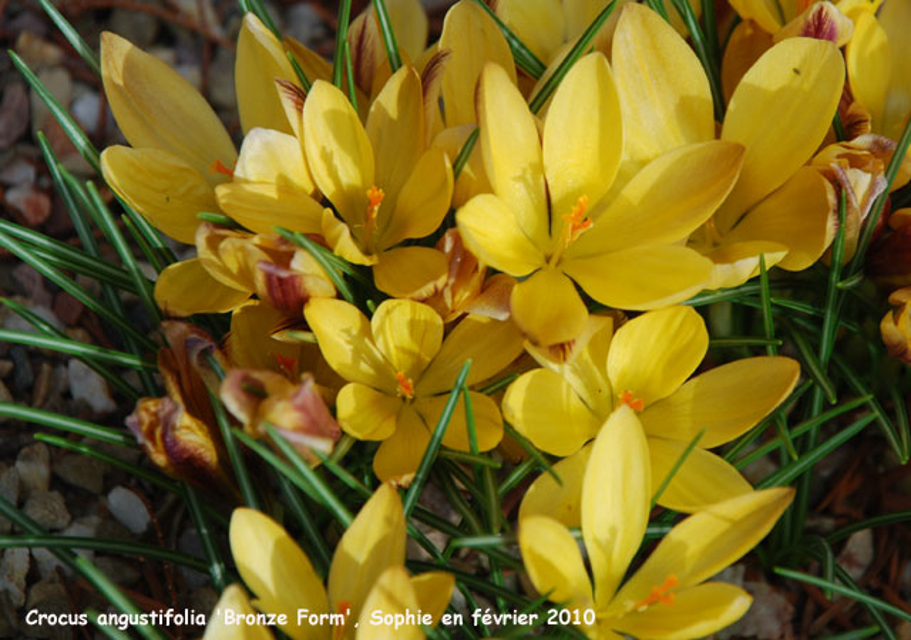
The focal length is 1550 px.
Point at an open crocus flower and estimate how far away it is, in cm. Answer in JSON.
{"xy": [575, 209], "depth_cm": 22.5}
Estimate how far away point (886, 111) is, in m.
0.26
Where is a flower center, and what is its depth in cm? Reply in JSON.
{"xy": [572, 228], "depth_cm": 22.7}
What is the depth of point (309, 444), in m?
0.20
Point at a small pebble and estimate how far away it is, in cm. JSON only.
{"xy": [90, 388], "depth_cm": 28.3}
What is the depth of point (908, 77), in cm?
25.7
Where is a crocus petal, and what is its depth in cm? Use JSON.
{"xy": [615, 501], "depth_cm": 21.5}
